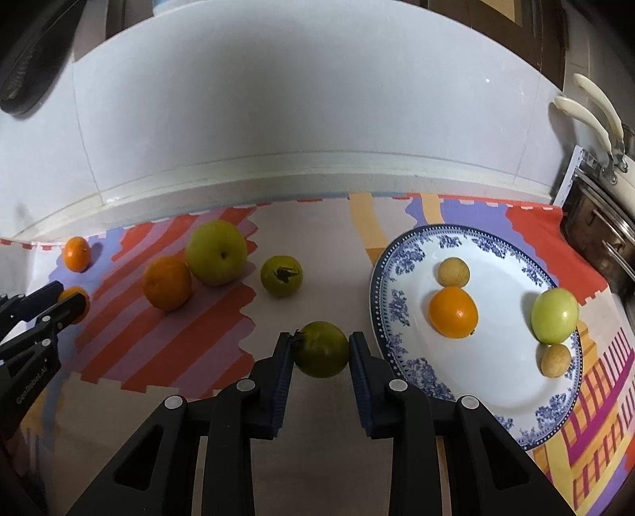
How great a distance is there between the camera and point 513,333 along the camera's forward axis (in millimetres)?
149

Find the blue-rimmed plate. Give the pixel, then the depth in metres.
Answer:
[400, 314], 0.157 metres

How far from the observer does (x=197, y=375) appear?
0.427ft

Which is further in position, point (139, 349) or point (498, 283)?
point (498, 283)

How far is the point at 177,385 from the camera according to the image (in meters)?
0.12

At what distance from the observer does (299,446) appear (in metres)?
0.11

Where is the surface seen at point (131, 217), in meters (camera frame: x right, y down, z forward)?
(-0.226, -0.067, 0.223)

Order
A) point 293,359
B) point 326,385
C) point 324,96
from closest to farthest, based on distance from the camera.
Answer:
point 293,359 < point 326,385 < point 324,96

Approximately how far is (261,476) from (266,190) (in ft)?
0.79

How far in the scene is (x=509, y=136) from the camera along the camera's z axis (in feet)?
0.72

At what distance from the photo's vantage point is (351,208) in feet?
0.81

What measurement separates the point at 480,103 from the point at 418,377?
0.988 ft

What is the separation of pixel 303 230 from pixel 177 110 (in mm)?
180

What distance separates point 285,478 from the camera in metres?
0.09

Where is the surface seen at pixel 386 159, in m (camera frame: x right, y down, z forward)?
(0.073, -0.126, 0.244)

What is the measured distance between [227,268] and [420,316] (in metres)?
0.14

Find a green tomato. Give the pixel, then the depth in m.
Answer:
(322, 349), 0.107 m

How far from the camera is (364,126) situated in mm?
216

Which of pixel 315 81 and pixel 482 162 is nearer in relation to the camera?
pixel 315 81
